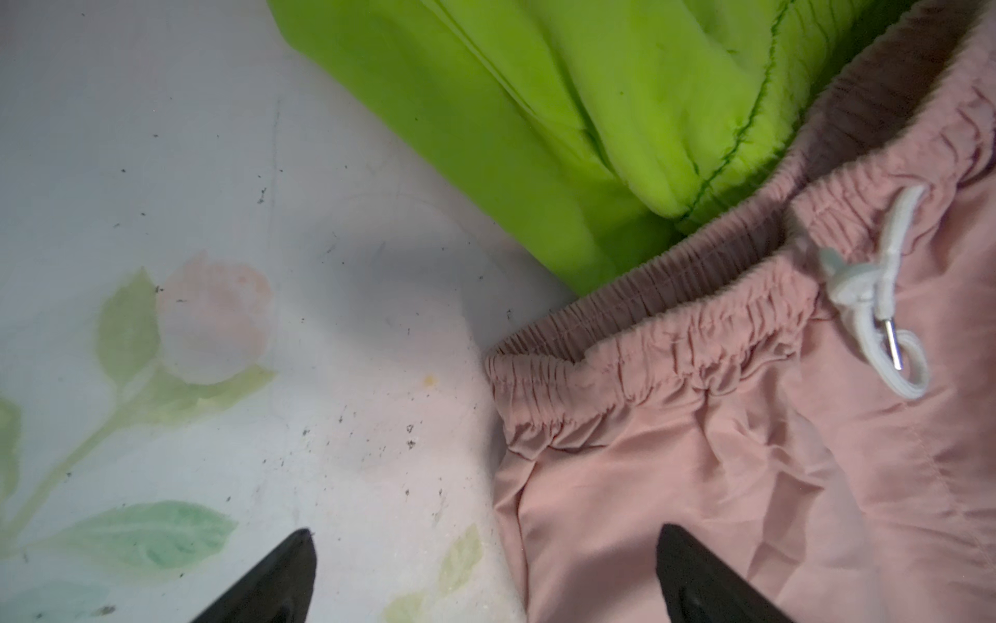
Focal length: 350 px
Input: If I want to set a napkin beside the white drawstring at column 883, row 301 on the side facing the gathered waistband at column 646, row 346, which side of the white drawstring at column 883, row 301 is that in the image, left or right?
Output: left
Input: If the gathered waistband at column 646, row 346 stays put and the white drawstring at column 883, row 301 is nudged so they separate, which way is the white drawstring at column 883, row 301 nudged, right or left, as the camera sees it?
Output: right
